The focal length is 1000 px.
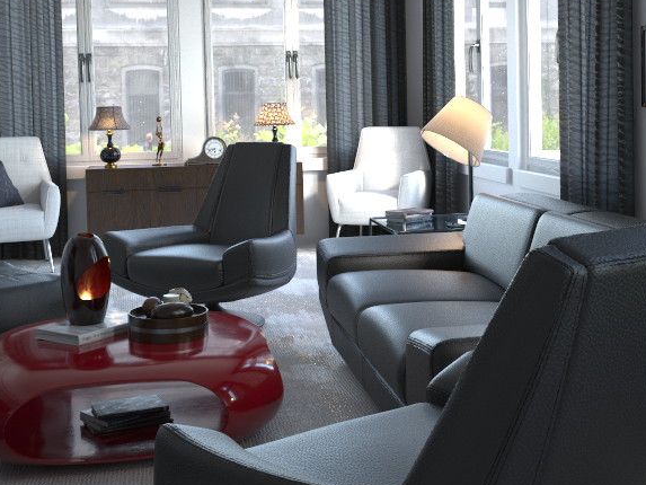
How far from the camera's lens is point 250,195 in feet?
15.7

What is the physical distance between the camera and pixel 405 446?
74.9 inches

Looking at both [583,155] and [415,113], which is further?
[415,113]

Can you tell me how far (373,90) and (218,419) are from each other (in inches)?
163

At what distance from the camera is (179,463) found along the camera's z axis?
174 cm

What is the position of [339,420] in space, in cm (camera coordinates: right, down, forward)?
(5, 55, 320)

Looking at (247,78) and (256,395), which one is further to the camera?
(247,78)

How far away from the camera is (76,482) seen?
9.15 feet

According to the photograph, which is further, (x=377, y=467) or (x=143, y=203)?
(x=143, y=203)

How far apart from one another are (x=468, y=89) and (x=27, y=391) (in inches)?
172

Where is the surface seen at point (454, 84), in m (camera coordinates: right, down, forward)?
(0.84, -1.01, 6.30)

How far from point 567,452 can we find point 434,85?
550 cm

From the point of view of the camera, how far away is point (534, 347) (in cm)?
134

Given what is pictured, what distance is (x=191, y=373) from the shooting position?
2.83 meters

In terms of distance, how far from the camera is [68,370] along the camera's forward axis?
282cm

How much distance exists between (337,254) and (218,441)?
2237 millimetres

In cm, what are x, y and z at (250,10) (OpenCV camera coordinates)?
(-51, -163, 693)

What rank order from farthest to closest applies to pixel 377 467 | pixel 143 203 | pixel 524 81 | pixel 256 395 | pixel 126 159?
pixel 126 159, pixel 143 203, pixel 524 81, pixel 256 395, pixel 377 467

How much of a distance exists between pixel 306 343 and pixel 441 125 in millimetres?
1166

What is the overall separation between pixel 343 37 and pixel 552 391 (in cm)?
579

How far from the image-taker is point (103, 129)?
6389 mm

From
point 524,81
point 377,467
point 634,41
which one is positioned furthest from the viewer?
point 524,81

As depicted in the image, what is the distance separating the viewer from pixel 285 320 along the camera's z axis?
4.67m
